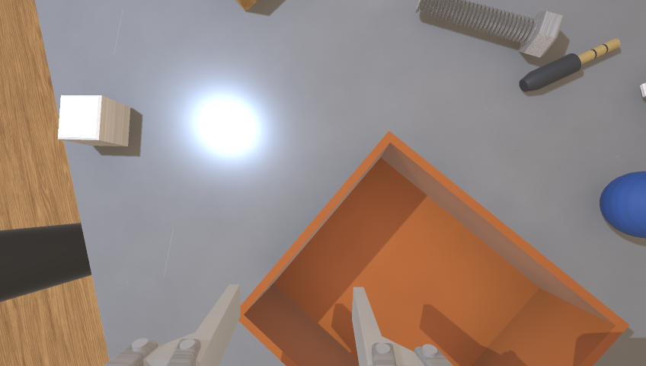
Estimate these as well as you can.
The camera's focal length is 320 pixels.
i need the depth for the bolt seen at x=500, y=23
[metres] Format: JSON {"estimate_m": 0.21}
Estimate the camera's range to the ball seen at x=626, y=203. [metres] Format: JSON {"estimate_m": 0.18}
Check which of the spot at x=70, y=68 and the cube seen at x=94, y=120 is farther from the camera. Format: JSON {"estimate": "spot at x=70, y=68"}
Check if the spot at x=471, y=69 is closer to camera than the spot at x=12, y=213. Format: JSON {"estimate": true}
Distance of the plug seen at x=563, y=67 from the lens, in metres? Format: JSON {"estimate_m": 0.21}
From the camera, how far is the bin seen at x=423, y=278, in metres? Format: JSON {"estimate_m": 0.22}
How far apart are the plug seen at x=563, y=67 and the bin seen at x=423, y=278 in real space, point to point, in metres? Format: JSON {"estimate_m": 0.16}
